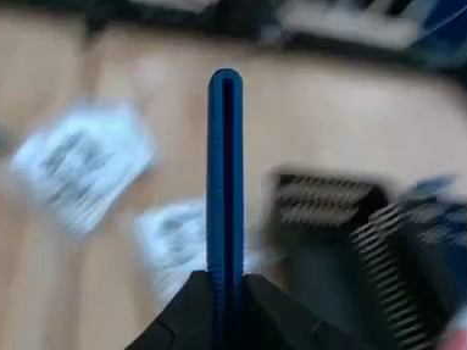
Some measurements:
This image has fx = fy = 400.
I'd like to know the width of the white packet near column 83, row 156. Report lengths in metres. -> 0.075 metres
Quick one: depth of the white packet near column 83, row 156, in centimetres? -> 30.4 centimetres
